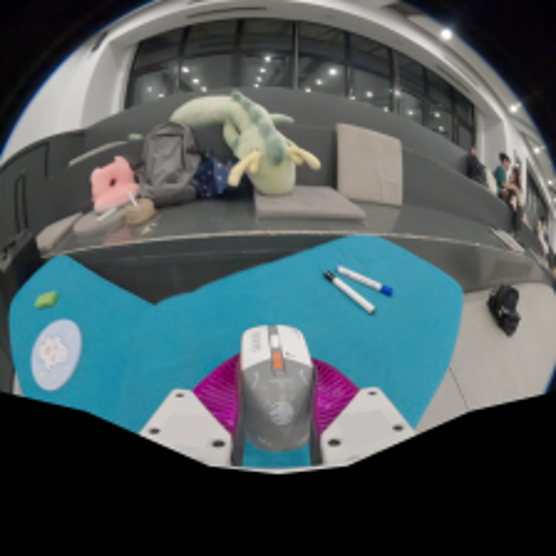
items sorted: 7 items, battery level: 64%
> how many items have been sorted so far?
7 items have been sorted so far.
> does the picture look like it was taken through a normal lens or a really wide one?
it looks like a very wide fisheye lens, since the scene is strongly curved and the corners are black.
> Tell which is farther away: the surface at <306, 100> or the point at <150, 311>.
surface at <306, 100>
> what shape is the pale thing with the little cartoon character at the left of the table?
it's a flat round or oval shape.
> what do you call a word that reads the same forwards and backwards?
it's called a palindrome.
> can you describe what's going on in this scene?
a gripper is holding a grey and white computer mouse over a blue-teal surface with two markers and a couple of small items on it. behind that is a long dark bench with a backpack, cushions and a big green plush toy. a few people are off to the right, and there are dark windows along the back.
